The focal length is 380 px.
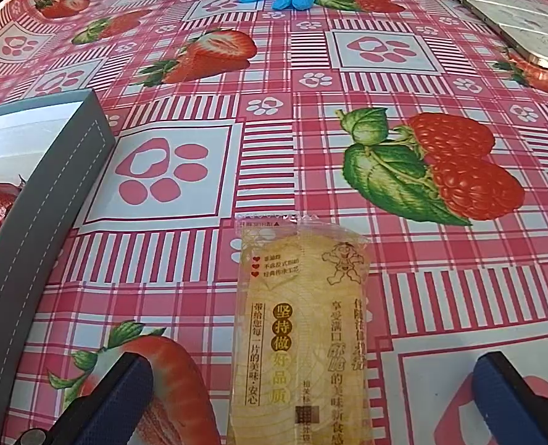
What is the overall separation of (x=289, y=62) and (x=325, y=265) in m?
0.154

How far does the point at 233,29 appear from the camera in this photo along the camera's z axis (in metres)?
0.271

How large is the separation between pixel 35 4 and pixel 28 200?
43.2 centimetres

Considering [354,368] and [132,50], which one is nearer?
[354,368]

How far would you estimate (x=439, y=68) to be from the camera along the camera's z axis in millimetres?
218

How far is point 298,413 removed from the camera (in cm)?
9.9

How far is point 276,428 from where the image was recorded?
9.7cm

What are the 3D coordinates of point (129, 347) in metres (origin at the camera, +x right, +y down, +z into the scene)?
(-0.050, 0.041, 0.117)

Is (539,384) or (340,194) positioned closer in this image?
(539,384)

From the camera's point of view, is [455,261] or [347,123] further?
[347,123]

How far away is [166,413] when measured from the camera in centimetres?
10.2

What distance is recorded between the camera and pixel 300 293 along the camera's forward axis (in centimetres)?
12.4

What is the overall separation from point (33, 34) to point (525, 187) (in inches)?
19.88

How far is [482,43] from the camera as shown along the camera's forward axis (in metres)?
0.249

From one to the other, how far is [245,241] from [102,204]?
7.2 cm

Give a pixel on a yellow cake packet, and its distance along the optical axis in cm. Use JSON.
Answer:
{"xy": [299, 366], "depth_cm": 10.8}

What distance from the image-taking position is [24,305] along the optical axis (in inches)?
4.69

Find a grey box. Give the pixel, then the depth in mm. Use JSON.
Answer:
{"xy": [31, 261], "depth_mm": 125}

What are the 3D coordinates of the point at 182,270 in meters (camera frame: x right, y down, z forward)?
(-0.034, 0.017, 0.135)
